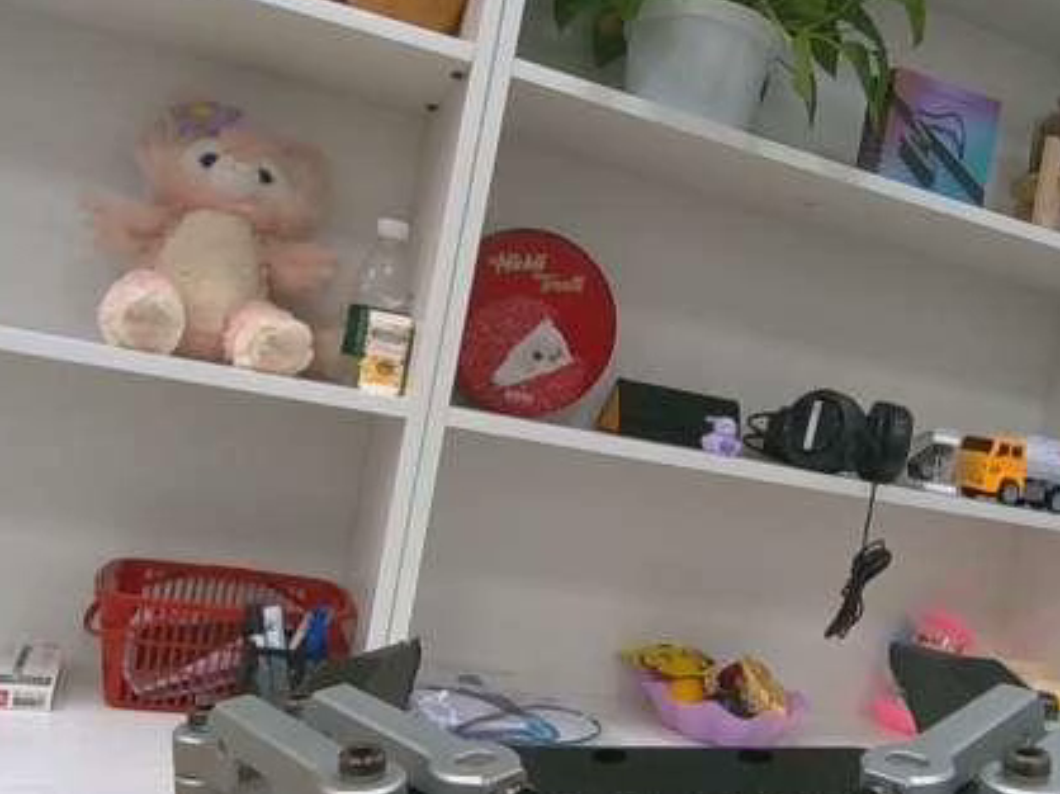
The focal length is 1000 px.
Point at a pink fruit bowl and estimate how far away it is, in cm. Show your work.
Location: (698, 719)
Edges: (655, 710), (796, 723)
Size in pixels = sqrt((796 - 655)^2 + (723 - 710)^2) = 142 px
Physical size ≈ 17.3 cm
Depth = focal length * physical size / size in pixels = 1000 * 17.3 / 142 = 121.8 cm
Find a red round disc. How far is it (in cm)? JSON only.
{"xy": [538, 331], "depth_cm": 116.5}
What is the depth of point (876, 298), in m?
1.417
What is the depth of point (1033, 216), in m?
1.309
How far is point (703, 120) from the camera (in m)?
1.040
